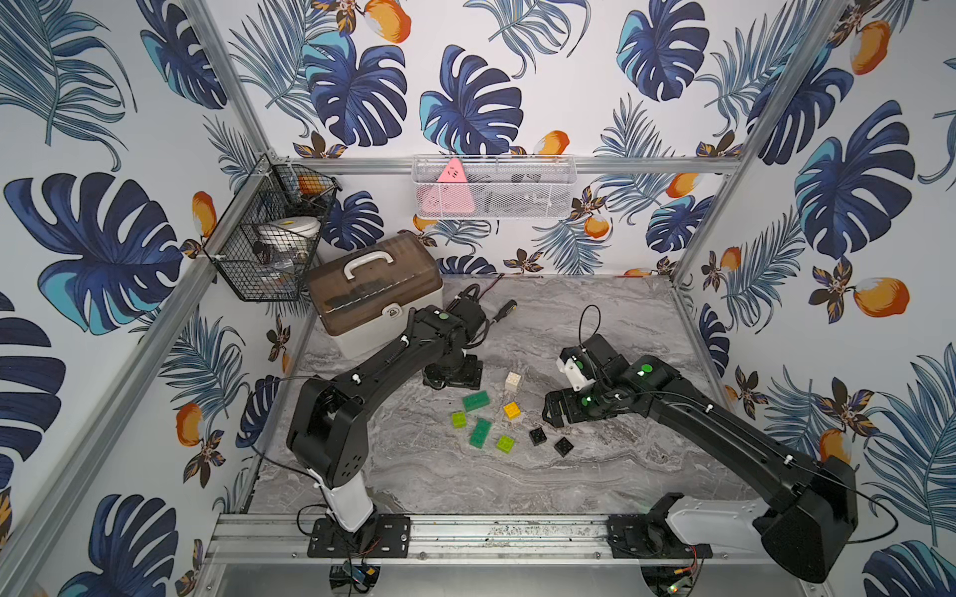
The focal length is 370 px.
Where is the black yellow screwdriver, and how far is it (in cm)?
(512, 305), 113.0 cm
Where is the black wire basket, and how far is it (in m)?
(265, 239), 0.820 m
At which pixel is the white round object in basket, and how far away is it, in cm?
(286, 232), 80.7 cm
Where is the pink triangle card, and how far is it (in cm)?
(451, 195), 88.8 cm
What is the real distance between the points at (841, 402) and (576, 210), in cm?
72.0
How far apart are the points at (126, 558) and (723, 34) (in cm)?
140.9
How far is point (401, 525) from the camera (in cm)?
76.8
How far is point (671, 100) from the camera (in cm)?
84.3
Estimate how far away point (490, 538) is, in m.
0.771
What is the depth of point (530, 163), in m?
0.934
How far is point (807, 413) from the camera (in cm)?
75.9
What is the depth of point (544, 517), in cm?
78.9
